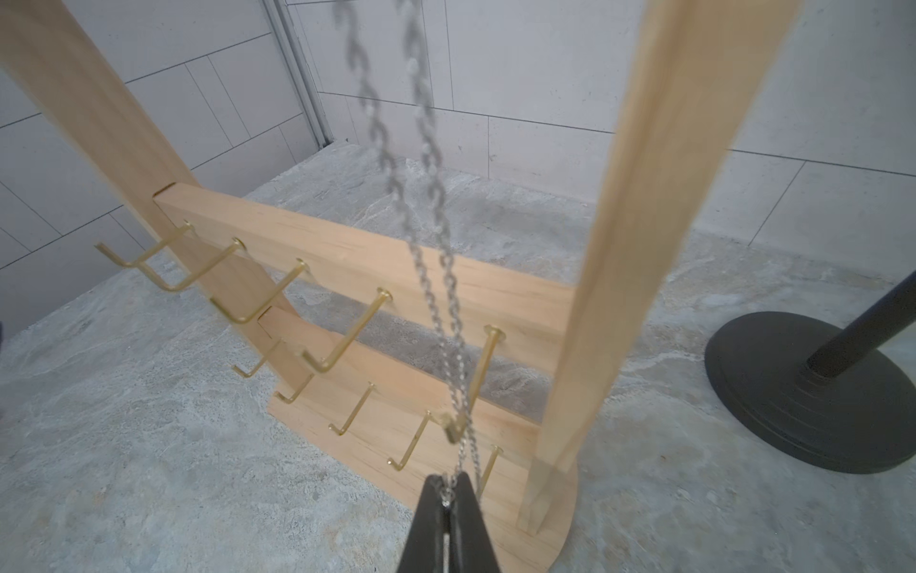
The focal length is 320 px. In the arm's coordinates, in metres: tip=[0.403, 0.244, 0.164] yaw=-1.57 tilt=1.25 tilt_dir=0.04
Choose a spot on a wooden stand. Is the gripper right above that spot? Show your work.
Wooden stand: at (386, 392)
Spot straight below the gripper: (476, 570)
Offset right in the picture ≈ -0.043 m
Offset up in the picture ≈ 0.068 m
Picture right, in the arm's axes = (cos(yaw), sin(yaw)) = (cos(-1.57), sin(-1.57)) = (0.001, -1.000)
Picture up, in the arm's axes = (-sin(yaw), cos(yaw)) = (1.000, 0.001)
Move = offset right · picture right + offset up · picture up = -0.043 · (0.001, -1.000) + 0.068 · (1.000, 0.001) = (0.068, 0.043) m
Goal = tip + move = (0.403, 0.244) + (0.068, 0.043) = (0.471, 0.287) m
Length of the move = √(0.068² + 0.043²) = 0.080 m
Lined up (within 0.02 m)? 0.080 ≥ 0.02, so no
